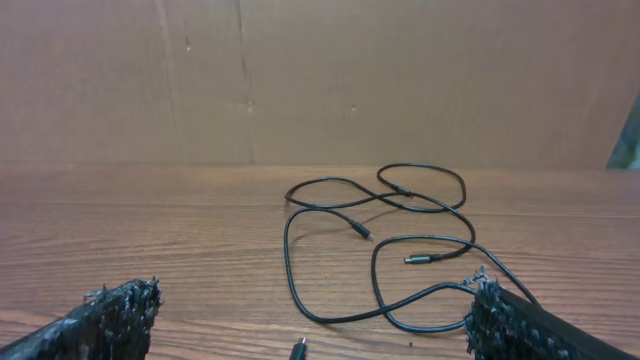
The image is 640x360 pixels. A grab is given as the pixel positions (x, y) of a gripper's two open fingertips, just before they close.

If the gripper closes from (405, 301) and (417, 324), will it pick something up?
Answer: Yes

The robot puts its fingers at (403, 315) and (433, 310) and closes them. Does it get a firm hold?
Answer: No

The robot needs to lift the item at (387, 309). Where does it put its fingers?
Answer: [[392, 291], [409, 338]]

